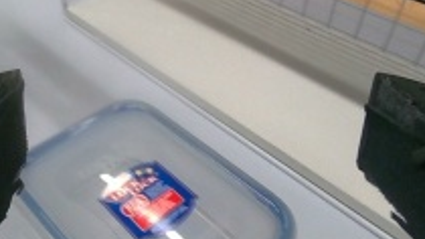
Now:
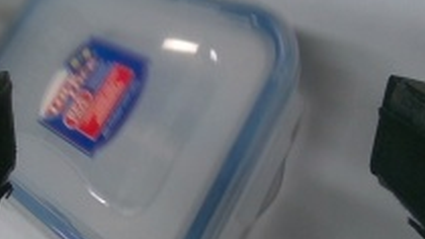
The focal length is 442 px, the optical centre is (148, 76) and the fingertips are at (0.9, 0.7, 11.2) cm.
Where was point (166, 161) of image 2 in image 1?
out of view
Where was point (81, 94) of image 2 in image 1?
[140, 196]
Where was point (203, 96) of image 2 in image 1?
[229, 237]
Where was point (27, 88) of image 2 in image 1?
[93, 172]
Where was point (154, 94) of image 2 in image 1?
[195, 220]
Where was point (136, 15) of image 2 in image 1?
[192, 163]
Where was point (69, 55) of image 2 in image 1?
[135, 166]
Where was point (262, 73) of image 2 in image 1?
out of view
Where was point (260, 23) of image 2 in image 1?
[274, 208]
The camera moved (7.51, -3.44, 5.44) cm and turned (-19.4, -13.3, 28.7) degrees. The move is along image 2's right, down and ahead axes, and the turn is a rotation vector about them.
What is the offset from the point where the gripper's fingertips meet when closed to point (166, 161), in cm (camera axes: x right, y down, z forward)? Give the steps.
In image 1: out of view, so can't triangulate
Estimated depth ≈ 12.6 cm
Right of the camera = (x - centre x) * depth / focal length = (166 - 148) * 12.6 / 442 = 0.5 cm
Down from the camera = (y - centre y) * depth / focal length = (161 - 76) * 12.6 / 442 = 2.4 cm
Offset = (right, down, depth) - fingertips = (0.5, 2.4, 12.6) - (0.9, 0.7, 11.2) = (-0.4, 1.7, 1.4) cm
Between the fingers? no
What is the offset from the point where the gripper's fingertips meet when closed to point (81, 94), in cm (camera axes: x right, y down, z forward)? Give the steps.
In image 1: (140, 196)
Lens distortion: small
With the camera's turn undone = (140, 196) rotated by (19.4, 13.3, -28.7) degrees = (262, 14)
Parallax in x = 262 - 81 = 181 px
Pixels from centre = 262 - 148 = 114 px
Depth = (focal length * move right - pixels from centre * move ahead) / parallax = (442 * 7.51 - 114 * 5.44) / 181 = (3319.42 - 620.16) / 181 = 2699.26 / 181 = 14.9 cm
Right of the camera = (x - centre x) * depth / focal length = (81 - 148) * 14.9 / 442 = -2.3 cm
Down from the camera = (y - centre y) * depth / focal length = (94 - 76) * 14.9 / 442 = 0.6 cm
Offset = (right, down, depth) - fingertips = (-2.3, 0.6, 14.9) - (0.9, 0.7, 11.2) = (-3.2, -0.1, 3.7) cm
Between the fingers? no
